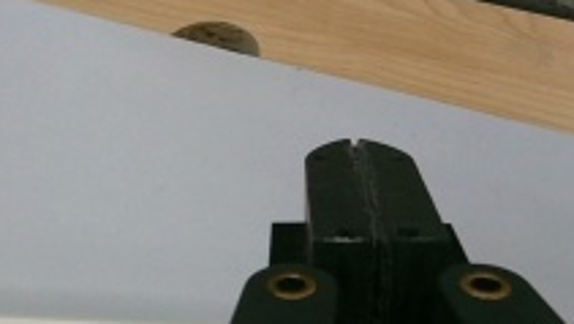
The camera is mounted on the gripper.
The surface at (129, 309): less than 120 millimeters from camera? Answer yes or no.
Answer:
no
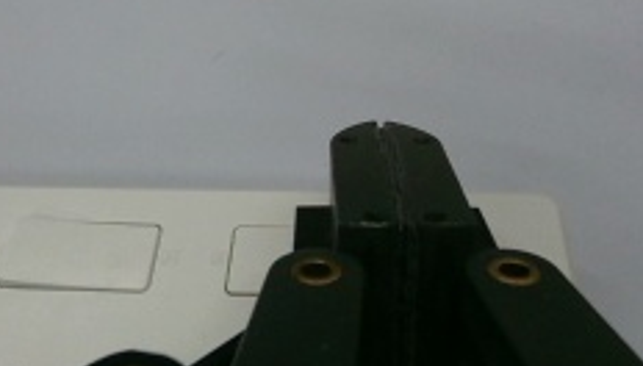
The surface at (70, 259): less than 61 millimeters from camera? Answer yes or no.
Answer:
no
